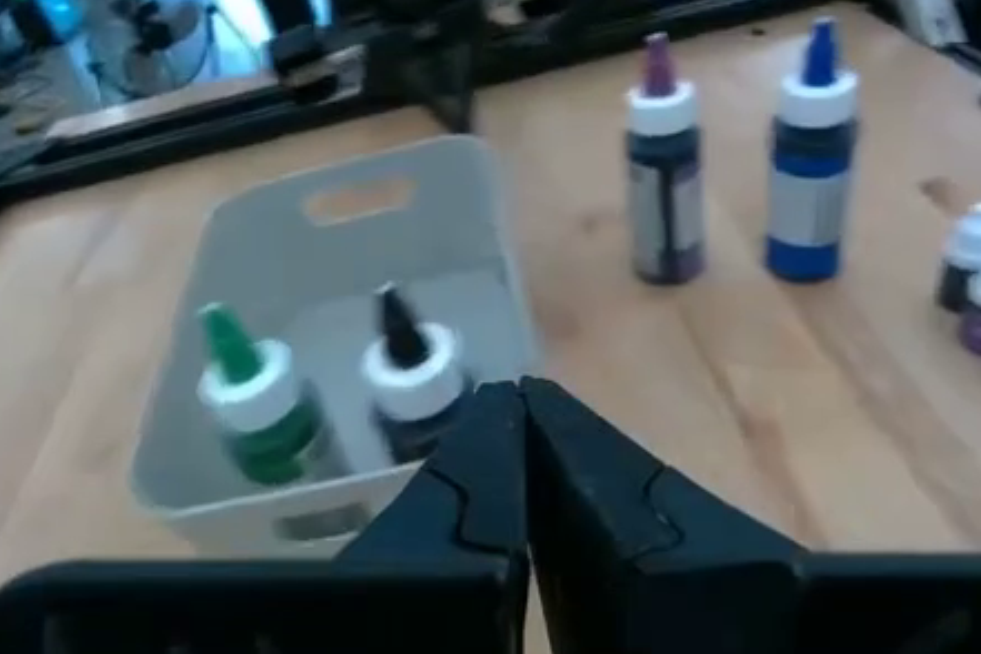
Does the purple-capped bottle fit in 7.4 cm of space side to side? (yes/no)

Yes.

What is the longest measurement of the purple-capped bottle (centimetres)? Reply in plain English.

I'd say 11.7 cm.

